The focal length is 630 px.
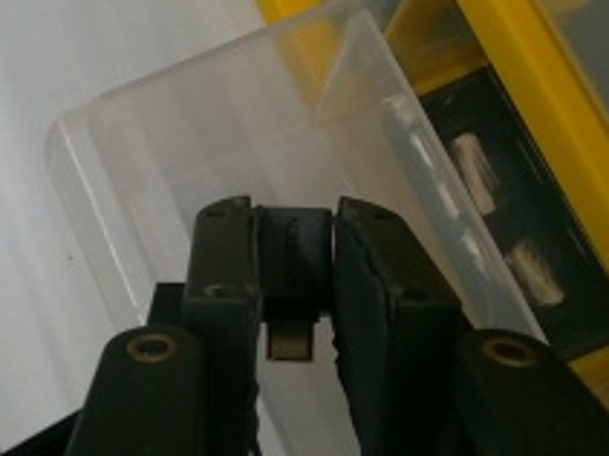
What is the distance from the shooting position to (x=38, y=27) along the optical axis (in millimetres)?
236

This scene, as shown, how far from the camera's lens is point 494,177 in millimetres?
229

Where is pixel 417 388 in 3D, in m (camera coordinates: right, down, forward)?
(0.013, 0.018, 0.075)

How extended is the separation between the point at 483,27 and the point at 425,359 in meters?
0.088

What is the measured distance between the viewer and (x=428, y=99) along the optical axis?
231 millimetres

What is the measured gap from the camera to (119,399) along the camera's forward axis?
0.060m

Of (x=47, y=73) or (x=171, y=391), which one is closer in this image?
(x=171, y=391)

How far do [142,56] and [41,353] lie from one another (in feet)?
0.390

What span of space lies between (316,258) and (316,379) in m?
0.134

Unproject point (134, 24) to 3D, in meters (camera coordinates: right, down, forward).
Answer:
(-0.068, -0.082, 0.242)

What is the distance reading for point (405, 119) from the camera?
0.492ft

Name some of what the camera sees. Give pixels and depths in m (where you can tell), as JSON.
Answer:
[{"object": "clear plastic drawer", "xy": [197, 145]}, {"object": "yellow parts organiser", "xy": [541, 102], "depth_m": 0.130}, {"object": "small black plug", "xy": [292, 275]}]

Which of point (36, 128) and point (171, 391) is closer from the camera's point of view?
point (171, 391)

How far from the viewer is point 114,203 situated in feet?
0.405

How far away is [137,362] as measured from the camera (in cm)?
6.6

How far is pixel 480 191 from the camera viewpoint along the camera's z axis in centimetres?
22.8

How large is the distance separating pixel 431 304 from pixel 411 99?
0.260ft

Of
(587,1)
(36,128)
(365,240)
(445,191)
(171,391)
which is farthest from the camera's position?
(36,128)
